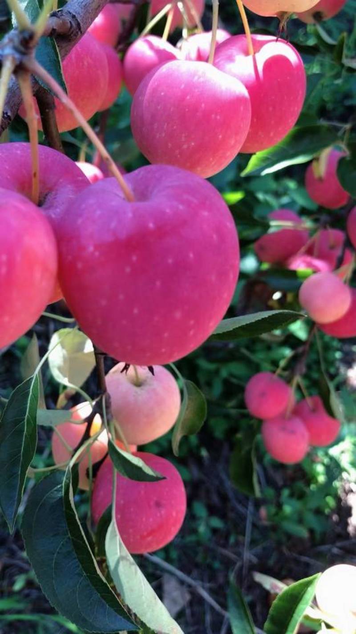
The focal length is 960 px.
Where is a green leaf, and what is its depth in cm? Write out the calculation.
Pixel: (291, 150)
Opposite edges: (241, 174), (334, 130)
Size in the image = sqrt((334 - 241)^2 + (174 - 130)^2) = 103 px
Real size: about 3.9 cm
Distance = focal length * real size / size in the image = 960 * 3.9 / 103 = 36.3 cm
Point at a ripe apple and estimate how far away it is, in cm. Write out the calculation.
Pixel: (149, 265)
Opposite edges: (134, 364), (164, 166)
Size in the image = sqrt((164 - 134)^2 + (364 - 166)^2) = 200 px
Real size: about 4.2 cm
Distance = focal length * real size / size in the image = 960 * 4.2 / 200 = 20.2 cm
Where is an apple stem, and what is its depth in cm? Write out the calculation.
Pixel: (82, 123)
Opposite edges: (33, 58), (134, 199)
Size in the image = sqrt((134 - 33)^2 + (199 - 58)^2) = 173 px
Real size: about 3.4 cm
Distance = focal length * real size / size in the image = 960 * 3.4 / 173 = 18.9 cm
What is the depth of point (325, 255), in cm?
47.8
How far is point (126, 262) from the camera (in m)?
0.199
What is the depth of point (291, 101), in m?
0.269
